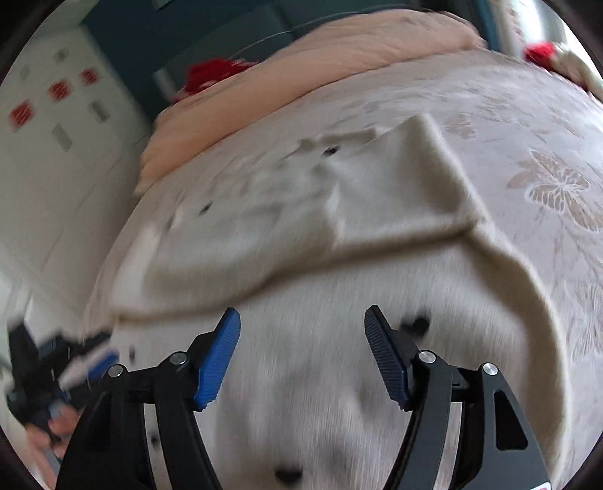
Find the sweater. Give the pixel, then the depth in inches. -> <319, 376>, 5.4 in
